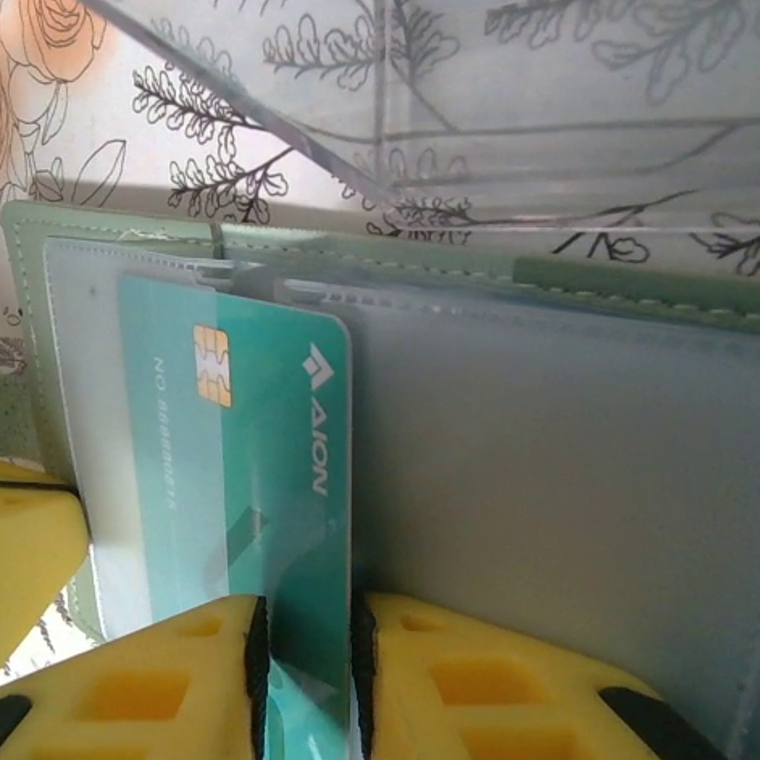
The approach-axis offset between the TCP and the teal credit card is 15 mm.
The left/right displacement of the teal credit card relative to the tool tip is 11 mm to the left.
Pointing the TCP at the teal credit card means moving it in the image up.
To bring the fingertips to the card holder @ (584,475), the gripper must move 29 mm to the right, 34 mm up and 13 mm back.
